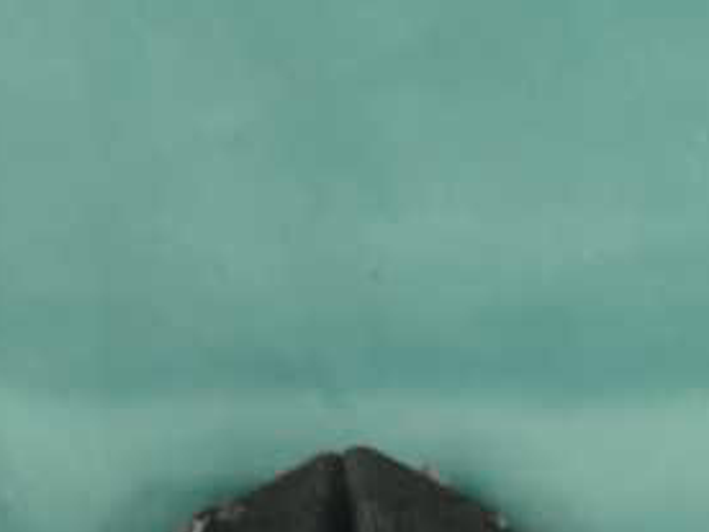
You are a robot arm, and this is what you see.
- Estimate the camera's range to the surface at column 165, row 476. No need to be exact.
- I'd say 19in.
- From where this photo was taken, how far away is the surface at column 689, row 304? No need to be exact.
- Looks like 18in.
- Work out how far the surface at column 350, row 286 is from the camera's viewpoint. No need to be exact.
- 18in, roughly.
